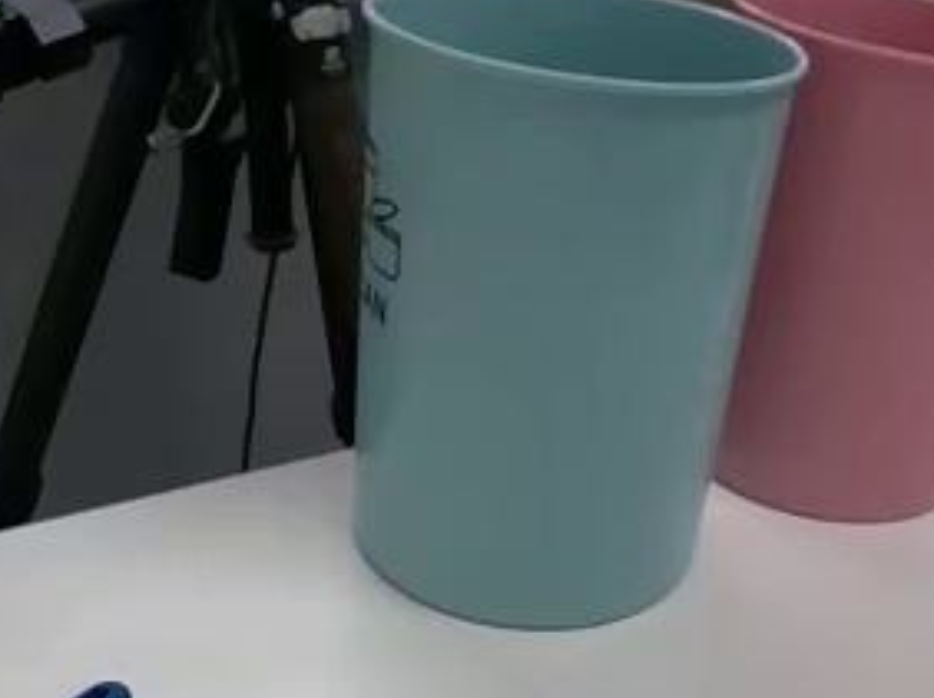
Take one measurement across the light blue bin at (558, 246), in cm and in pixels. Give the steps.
Physical span ≈ 13.0 cm
Opposite edges: (363, 299), (744, 307)
Span in the image = √((744 − 363)² + (307 − 299)²) = 381 px
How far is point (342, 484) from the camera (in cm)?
54.0
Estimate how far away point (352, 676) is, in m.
0.436
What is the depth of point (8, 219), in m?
2.525
